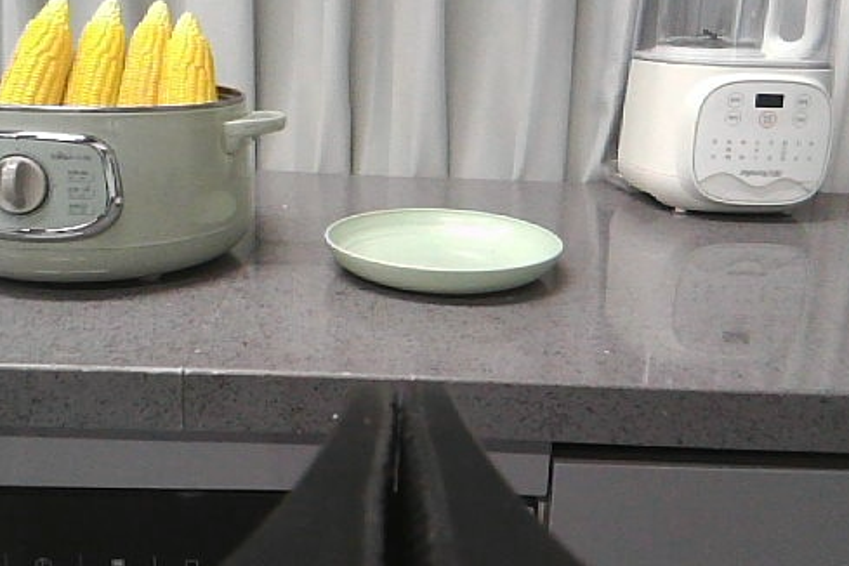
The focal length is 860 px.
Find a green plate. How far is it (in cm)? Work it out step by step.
Pixel: (421, 250)
Edges: (332, 251), (561, 251)
Size in pixels = 561 - 332 = 229 px
Real size ≈ 18.7 cm
Distance from the camera = focal length × real size / size in pixels = 860 × 18.7 / 229 = 70.2 cm
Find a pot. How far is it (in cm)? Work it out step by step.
Pixel: (46, 191)
Edges: (89, 280), (94, 108)
Size in pixels = √((94 - 89)² + (280 - 108)²) = 172 px
Real size ≈ 12.2 cm
Distance from the camera = focal length × real size / size in pixels = 860 × 12.2 / 172 = 61.0 cm
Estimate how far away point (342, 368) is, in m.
0.517
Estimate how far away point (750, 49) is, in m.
0.943
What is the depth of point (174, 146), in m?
0.621
